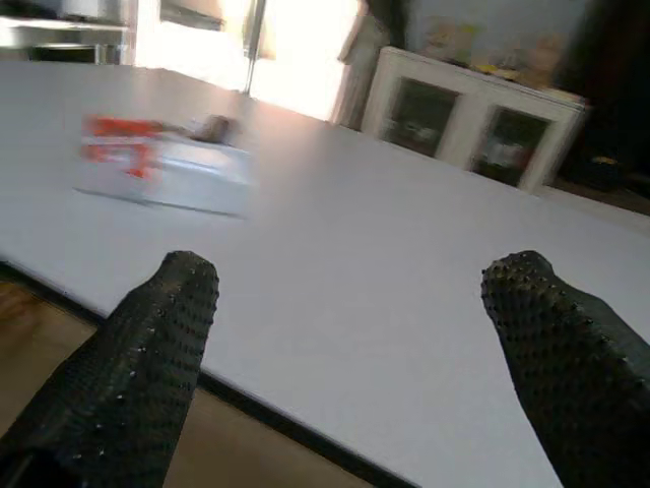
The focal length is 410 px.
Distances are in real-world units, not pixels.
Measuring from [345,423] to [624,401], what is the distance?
0.631 ft

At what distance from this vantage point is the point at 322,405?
0.785ft

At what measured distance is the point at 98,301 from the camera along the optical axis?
264mm

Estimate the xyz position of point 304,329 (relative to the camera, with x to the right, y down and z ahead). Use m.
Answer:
(-0.014, 0.064, 0.290)

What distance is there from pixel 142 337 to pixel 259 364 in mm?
202

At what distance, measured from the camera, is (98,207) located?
35.6 centimetres

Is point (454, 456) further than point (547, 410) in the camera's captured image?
Yes

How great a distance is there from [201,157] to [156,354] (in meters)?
0.345

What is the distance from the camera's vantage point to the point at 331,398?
0.245m

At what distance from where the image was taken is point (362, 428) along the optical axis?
0.762 feet

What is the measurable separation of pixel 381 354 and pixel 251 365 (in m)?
0.092

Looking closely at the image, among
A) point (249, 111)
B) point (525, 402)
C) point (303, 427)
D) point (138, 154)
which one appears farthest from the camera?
point (249, 111)

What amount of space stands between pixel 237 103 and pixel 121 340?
819 mm

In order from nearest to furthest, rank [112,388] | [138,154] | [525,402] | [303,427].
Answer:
[112,388], [525,402], [303,427], [138,154]

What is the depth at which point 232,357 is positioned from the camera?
253mm

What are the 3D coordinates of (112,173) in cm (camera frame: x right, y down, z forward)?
(-17.4, -5.3, 33.9)

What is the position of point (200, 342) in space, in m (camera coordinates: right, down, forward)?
(-0.025, 0.021, 0.084)

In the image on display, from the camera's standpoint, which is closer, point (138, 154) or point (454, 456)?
point (454, 456)

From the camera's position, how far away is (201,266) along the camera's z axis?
85 mm

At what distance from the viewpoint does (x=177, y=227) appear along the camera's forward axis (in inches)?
14.22

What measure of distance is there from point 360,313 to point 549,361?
9.95 inches

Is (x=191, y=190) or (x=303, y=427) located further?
(x=191, y=190)

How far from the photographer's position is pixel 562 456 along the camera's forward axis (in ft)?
0.225
